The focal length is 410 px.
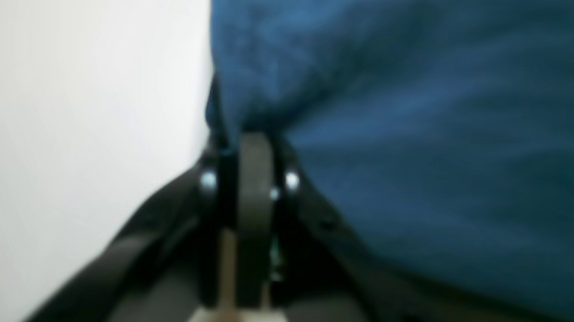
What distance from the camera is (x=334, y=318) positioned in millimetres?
78

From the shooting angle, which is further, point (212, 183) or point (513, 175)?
point (513, 175)

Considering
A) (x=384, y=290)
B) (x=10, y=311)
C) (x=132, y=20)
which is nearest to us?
(x=384, y=290)

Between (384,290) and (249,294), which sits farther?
(249,294)

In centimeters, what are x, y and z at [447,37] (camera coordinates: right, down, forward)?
(6.2, -4.8, 17.4)

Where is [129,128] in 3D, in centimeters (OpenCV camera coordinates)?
(-7.9, -1.6, 19.9)

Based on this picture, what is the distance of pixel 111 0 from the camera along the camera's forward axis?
226mm

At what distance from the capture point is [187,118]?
201 millimetres

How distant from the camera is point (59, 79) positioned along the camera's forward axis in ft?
0.678

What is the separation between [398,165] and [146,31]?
15.1cm

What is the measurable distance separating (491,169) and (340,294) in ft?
0.357

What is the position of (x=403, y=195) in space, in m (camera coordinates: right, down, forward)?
(0.042, 0.013, 0.155)

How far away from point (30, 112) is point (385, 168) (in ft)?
0.575

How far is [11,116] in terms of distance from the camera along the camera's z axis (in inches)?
7.76

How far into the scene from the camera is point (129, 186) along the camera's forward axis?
18.7cm

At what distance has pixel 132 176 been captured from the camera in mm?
188

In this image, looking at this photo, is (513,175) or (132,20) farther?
(132,20)

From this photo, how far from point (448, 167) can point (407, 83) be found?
0.119 ft

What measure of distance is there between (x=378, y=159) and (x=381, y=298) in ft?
0.304

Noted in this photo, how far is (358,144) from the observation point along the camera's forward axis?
0.156 meters

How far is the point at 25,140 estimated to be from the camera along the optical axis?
19.3 centimetres

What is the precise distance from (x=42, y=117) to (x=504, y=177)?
8.26 inches

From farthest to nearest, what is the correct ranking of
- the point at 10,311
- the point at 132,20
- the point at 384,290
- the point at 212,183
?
the point at 132,20, the point at 10,311, the point at 212,183, the point at 384,290
